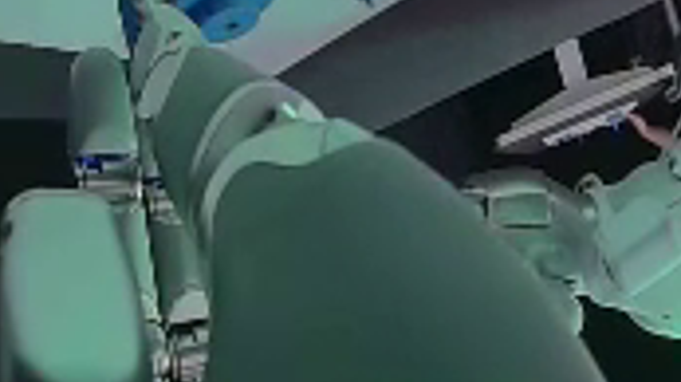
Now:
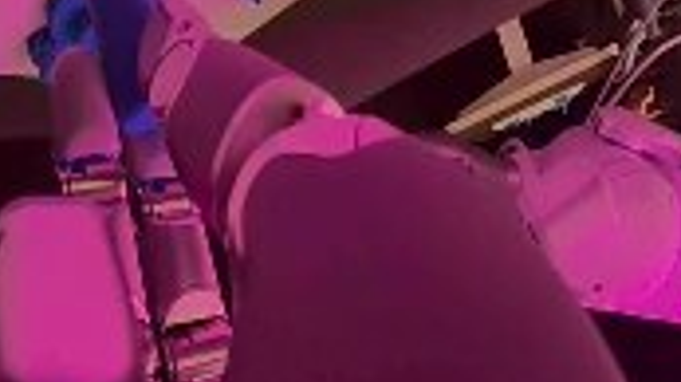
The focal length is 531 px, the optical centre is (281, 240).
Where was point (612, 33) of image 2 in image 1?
[666, 53]
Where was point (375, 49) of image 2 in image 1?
[450, 57]
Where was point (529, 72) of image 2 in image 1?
[583, 88]
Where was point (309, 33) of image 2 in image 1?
[395, 38]
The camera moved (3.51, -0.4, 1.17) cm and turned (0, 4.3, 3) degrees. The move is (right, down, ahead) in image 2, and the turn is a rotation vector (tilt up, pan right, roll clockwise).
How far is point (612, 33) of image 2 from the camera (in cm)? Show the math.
In image 1: (666, 53)
Lens distortion: too large to triangulate
Estimated depth: about 130.3 cm
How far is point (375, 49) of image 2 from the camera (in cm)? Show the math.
In image 1: (450, 57)
Lens distortion: too large to triangulate
Estimated depth: about 55.4 cm
